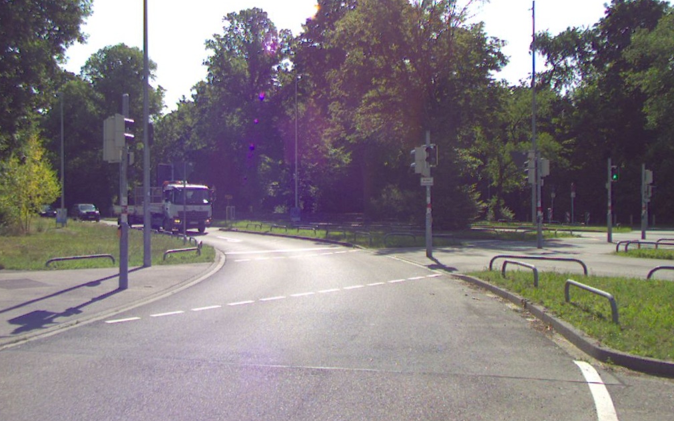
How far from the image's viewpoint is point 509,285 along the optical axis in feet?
38.2

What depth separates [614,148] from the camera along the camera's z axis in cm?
6963

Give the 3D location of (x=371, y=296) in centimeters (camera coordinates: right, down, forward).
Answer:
(54, 135, 1110)

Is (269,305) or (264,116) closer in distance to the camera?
(269,305)

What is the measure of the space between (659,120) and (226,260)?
48162 millimetres

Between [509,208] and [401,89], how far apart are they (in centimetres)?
2598

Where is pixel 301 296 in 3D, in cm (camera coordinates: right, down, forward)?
(-62, 138, 1112)

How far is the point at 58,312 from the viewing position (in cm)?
910

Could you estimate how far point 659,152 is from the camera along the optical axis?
197 feet

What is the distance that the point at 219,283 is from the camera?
42.8 feet

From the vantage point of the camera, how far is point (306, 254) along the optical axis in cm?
2039

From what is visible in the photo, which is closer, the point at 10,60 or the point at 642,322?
the point at 642,322

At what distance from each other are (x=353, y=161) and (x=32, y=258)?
5170 cm

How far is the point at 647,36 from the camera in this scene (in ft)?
190

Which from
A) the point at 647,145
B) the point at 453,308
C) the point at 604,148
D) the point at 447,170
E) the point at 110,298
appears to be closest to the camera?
the point at 453,308

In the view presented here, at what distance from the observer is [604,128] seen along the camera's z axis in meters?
60.3

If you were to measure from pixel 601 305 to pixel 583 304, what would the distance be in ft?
0.79

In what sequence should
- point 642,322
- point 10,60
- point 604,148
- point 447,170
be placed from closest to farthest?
point 642,322 < point 10,60 < point 447,170 < point 604,148

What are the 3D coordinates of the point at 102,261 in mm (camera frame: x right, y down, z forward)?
(-5803, 1221, 15760)

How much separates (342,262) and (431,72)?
72.5 ft

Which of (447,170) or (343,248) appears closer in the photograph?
(343,248)

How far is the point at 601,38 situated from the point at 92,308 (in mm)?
67682

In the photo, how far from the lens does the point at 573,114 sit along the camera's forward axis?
6652 cm
